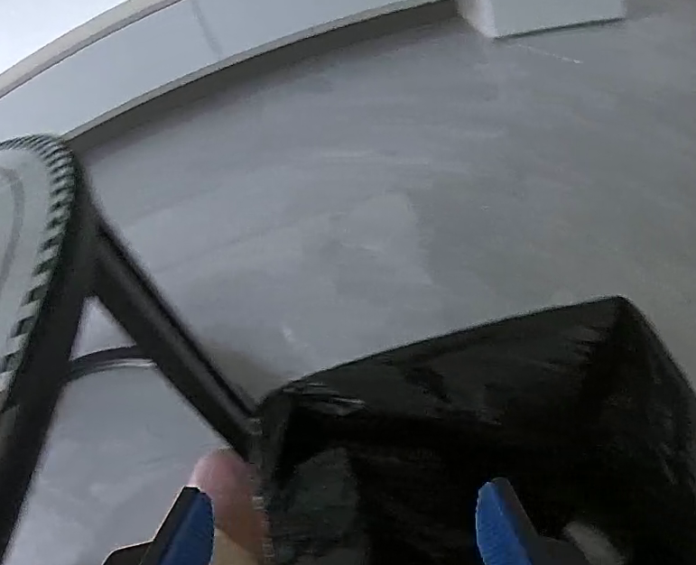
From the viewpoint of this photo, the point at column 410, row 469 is 42 centimetres away.
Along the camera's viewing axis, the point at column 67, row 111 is 122 centimetres out.
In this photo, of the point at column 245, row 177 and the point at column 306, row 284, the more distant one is the point at column 245, row 177.
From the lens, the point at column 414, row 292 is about 77 centimetres away.
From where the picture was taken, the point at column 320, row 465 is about 41 centimetres away.
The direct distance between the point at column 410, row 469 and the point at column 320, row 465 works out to 7 centimetres.
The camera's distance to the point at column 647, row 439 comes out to 36 centimetres.
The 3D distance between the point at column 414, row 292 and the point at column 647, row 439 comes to 44 centimetres.
